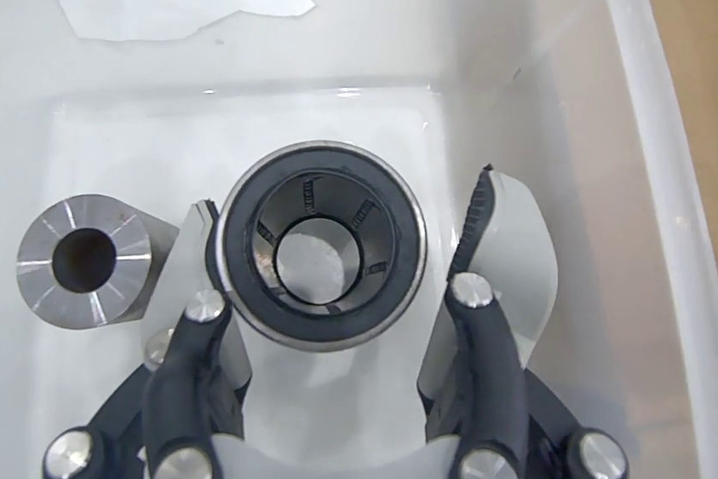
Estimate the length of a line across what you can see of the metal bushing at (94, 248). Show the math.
Actual size ~ 3.7 cm
Edge pixels: (61, 326), (115, 199)
Size in the image = sqrt((115 - 61)**2 + (326 - 199)**2) = 138 px
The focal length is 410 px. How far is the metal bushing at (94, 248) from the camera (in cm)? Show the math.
Depth = focal length * actual size / size in the image = 410 * 3.7 / 138 = 11.0 cm
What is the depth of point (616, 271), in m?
0.091
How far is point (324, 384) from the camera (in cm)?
15.8
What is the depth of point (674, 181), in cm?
7.9
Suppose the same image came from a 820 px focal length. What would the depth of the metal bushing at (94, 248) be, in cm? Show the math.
Depth = focal length * actual size / size in the image = 820 * 3.7 / 138 = 22.0 cm
